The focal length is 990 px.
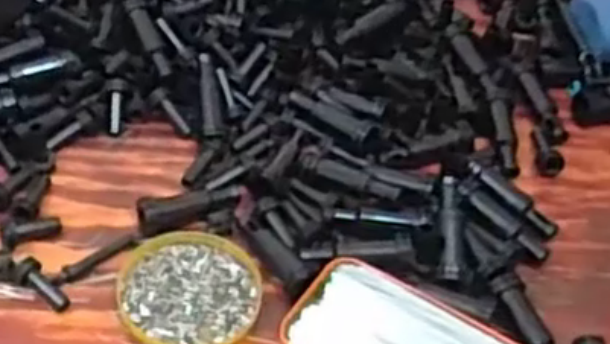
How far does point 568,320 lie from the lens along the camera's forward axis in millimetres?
605

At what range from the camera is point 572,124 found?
2.439ft

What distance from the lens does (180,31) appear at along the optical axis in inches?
28.06

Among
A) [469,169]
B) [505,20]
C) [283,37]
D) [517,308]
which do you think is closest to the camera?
[517,308]

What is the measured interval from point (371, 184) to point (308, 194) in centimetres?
4.2

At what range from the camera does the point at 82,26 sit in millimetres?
717

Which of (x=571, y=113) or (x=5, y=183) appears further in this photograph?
(x=571, y=113)

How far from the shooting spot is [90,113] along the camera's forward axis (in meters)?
0.678

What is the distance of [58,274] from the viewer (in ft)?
1.936

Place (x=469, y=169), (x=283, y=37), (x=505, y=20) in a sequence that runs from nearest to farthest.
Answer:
(x=469, y=169)
(x=283, y=37)
(x=505, y=20)

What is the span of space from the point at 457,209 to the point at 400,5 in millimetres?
203

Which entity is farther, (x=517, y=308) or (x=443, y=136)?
(x=443, y=136)

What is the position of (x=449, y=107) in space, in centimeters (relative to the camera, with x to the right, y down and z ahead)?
(9.9, -4.5, 70.1)

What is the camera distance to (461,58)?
743mm

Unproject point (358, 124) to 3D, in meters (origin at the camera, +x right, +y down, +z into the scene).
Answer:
(0.035, -0.033, 0.679)

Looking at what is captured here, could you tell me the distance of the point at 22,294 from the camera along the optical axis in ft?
1.934

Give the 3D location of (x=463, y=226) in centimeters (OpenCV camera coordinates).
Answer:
(9.6, 3.3, 63.1)

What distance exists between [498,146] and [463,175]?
0.177ft

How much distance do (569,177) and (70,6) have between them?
37.4 cm

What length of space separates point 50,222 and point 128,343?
10.4 cm

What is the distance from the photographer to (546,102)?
729 millimetres

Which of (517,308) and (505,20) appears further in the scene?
(505,20)

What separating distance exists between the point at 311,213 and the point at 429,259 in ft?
0.255
